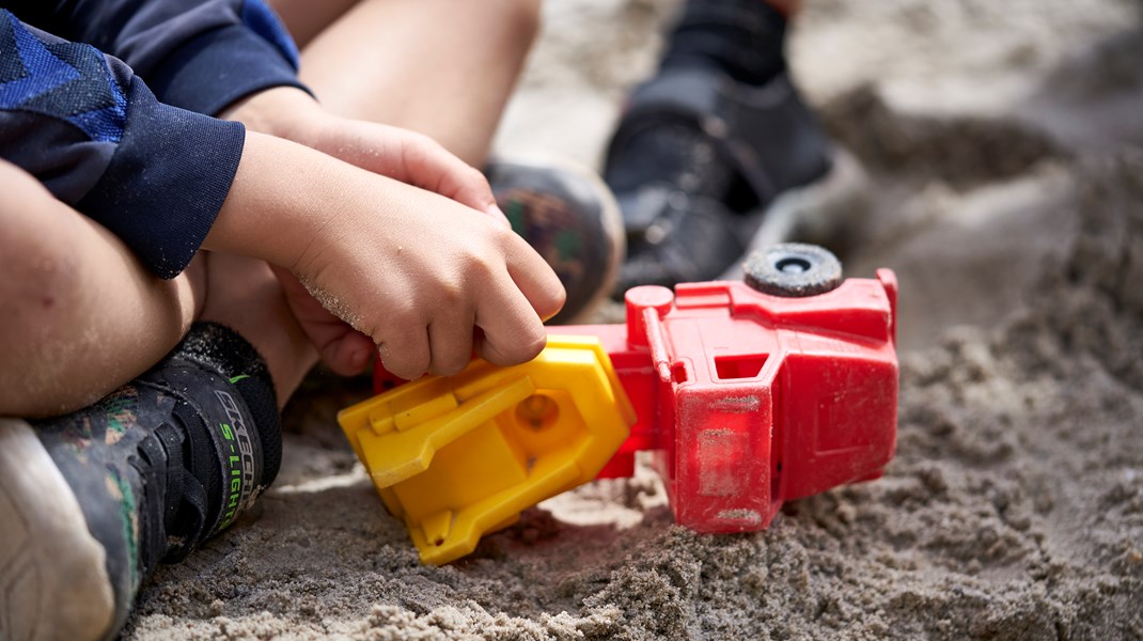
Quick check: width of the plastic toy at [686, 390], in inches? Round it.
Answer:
3
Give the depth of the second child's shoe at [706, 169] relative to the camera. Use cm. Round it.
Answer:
83
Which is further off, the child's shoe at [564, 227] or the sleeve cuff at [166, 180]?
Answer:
child's shoe
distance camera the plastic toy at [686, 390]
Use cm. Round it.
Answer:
55
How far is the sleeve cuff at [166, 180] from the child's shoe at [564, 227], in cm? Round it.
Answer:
22
